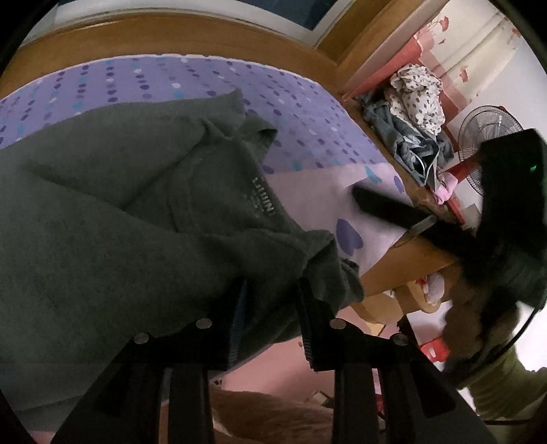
How far is the point at (290, 117) away from the point at (323, 268)? Use metres. Roughly is fine. Answer in JSON. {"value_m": 0.24}
For this image, determine the depth of the point at (323, 268). Use metres. Roughly is fine. Answer in JSON. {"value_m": 0.14}
Depth reading at the point at (127, 152)? Use metres. Roughly is fine. Answer in JSON. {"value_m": 0.12}
what is distance of the point at (290, 117) to the camera
Use metres. Roughly is fine. Answer in JSON. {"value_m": 0.28}
Depth to the point at (314, 88), please. Use metres. Roughly is fine. Answer in JSON. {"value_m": 0.42}
For this image, is the camera closer to the point at (124, 177) or not, when compared with the point at (389, 293)? Answer in JSON. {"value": true}
What's the distance to the point at (272, 331) from the camera position? Use metres. Roughly is fine. Answer in JSON. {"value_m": 0.11}
